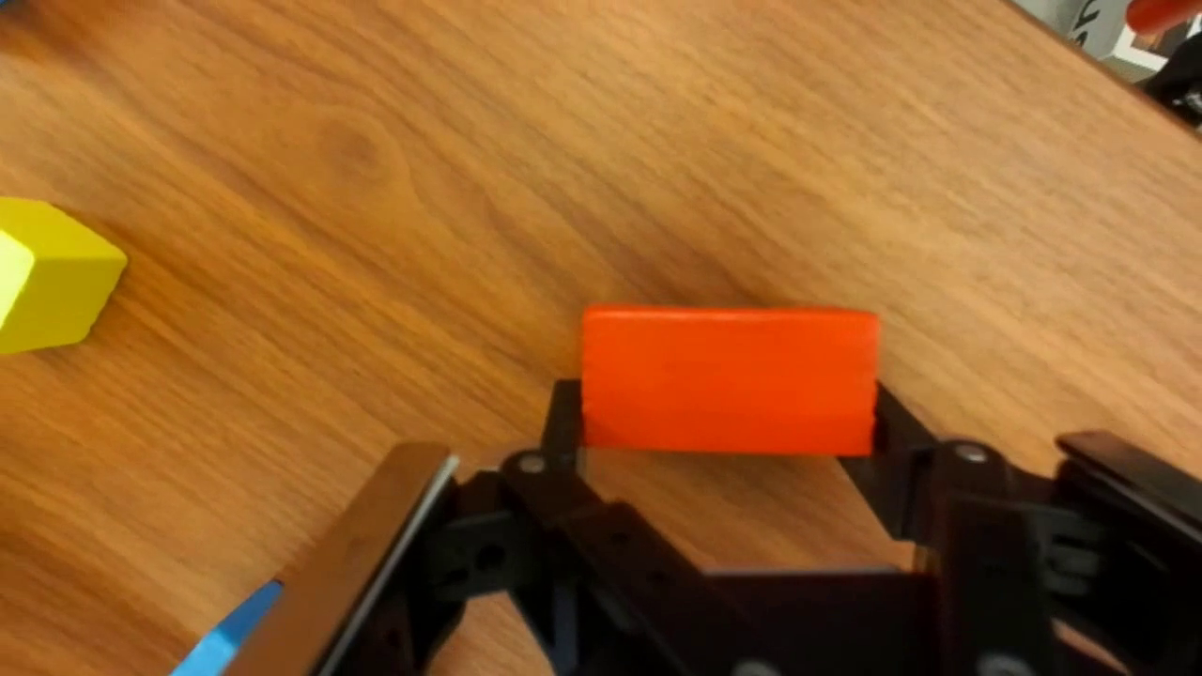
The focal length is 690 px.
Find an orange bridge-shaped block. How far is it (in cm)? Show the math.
Position in the image: (730, 376)
Edge pixels: (580, 378), (876, 382)
Apparent span = √((876 - 580)² + (382 - 378)²) = 296 px
Real span ≈ 6.2 cm
Depth = focal length · real span / apparent span = 690 · 6.2 / 296 = 14.5 cm
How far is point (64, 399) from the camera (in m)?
0.186
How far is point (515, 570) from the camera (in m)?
0.117
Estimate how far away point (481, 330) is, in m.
0.178
